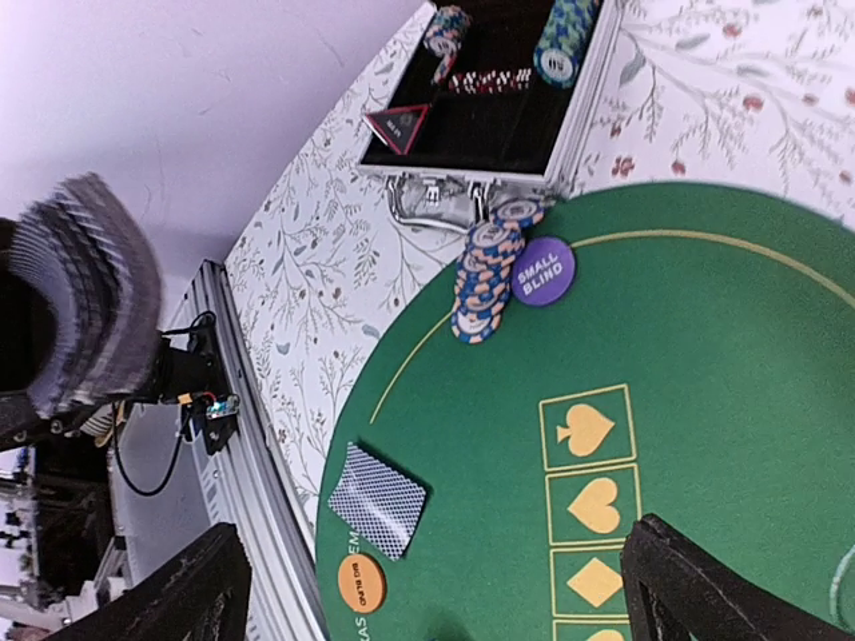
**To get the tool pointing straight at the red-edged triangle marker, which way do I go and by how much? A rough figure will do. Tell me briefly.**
Correction is 0.03 m left and 0.08 m up.

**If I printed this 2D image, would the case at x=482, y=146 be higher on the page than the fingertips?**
Yes.

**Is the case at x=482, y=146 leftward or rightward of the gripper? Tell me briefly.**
Pretty sure it's right.

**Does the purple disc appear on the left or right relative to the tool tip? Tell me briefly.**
Right, as far as I can tell.

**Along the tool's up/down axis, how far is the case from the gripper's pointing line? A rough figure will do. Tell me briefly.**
0.06 m up in the wrist view.

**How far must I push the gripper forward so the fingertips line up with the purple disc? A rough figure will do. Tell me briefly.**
0.21 m forward.

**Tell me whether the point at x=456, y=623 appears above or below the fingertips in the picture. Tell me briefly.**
The point at x=456, y=623 appears below the fingertips in the picture.

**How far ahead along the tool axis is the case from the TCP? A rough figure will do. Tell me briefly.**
Looks like 0.31 m.

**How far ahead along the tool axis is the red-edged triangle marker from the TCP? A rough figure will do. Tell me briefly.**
Looks like 0.37 m.

